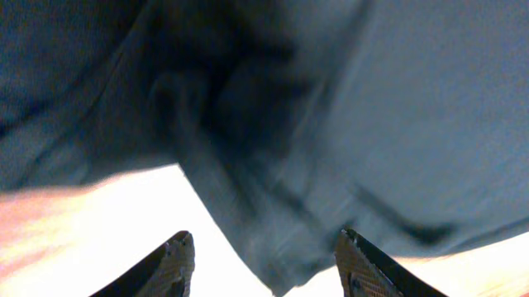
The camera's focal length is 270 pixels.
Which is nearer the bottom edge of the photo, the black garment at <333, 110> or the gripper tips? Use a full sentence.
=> The gripper tips are closer to the bottom edge than the black garment at <333, 110>.
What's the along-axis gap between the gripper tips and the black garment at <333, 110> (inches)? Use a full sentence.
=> The approach-axis offset between the TCP and the black garment at <333, 110> is 3.4 in.
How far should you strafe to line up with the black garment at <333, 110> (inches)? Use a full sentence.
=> Laterally, the black garment at <333, 110> lies away from the gripper tips by 1.6 in right.
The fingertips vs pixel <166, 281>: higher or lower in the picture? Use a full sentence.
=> In the picture, the fingertips appear higher than pixel <166, 281>.
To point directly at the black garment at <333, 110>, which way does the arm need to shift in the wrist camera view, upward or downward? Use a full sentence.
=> To be aimed dead at the black garment at <333, 110>, I should move in my camera view up.
